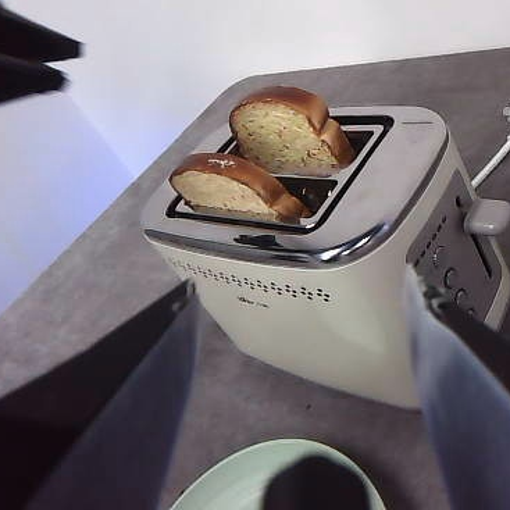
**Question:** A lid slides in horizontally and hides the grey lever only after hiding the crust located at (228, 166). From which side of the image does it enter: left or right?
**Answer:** Left

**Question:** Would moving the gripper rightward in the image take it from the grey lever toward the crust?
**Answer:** No

